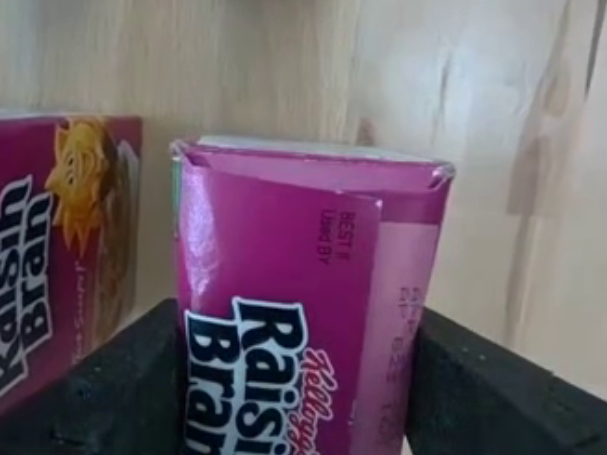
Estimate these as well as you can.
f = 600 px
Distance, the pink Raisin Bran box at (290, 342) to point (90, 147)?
9.5 cm.
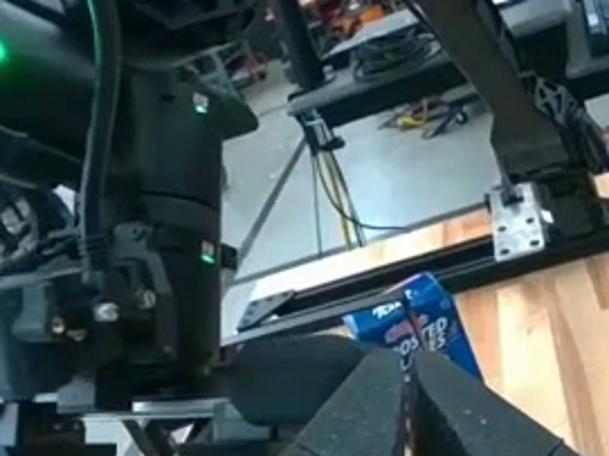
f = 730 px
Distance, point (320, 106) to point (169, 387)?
97.6 cm.
